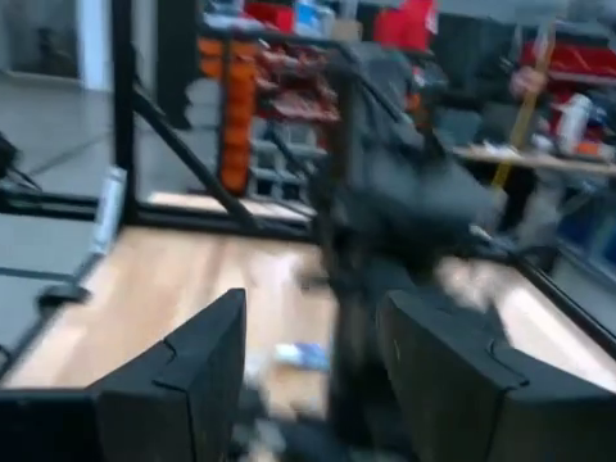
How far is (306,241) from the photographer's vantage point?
0.755m

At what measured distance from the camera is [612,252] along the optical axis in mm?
2741

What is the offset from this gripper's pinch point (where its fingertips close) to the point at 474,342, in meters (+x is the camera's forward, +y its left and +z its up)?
(-0.034, -0.028, 0.000)

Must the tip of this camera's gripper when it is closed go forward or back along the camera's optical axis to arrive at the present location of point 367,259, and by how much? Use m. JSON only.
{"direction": "forward", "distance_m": 0.121}

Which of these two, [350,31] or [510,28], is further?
[510,28]

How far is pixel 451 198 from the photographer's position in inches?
8.76

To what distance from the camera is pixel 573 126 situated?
2325mm

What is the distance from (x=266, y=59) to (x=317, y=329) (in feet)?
6.357

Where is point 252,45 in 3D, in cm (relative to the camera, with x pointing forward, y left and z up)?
(219.7, 30.0, 98.4)

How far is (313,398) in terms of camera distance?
0.430 meters

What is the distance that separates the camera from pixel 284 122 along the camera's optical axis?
2264 mm

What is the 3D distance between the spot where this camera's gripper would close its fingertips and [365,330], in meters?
0.120

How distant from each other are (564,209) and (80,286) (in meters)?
3.176

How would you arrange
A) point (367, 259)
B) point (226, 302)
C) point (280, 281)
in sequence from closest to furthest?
point (226, 302), point (367, 259), point (280, 281)

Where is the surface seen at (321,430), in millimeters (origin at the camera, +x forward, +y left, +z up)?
(198, -6, -95)

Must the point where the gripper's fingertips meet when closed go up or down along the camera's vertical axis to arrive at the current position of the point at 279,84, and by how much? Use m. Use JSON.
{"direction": "up", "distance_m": 0.794}

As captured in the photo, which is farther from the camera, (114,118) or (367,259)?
(114,118)

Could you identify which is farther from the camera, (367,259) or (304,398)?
(304,398)

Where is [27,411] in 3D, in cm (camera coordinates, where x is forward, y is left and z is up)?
(3.3, 2.4, -1.5)

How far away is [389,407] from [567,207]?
3239 millimetres

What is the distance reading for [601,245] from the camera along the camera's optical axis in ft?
9.050

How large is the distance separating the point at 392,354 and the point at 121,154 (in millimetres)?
664

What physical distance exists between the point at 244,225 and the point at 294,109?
5.279ft

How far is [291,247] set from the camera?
73.7 centimetres

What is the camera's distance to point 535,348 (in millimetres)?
573

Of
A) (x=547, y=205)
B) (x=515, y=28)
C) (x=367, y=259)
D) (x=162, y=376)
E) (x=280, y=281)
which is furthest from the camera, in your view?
(x=515, y=28)

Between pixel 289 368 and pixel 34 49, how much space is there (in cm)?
571.8
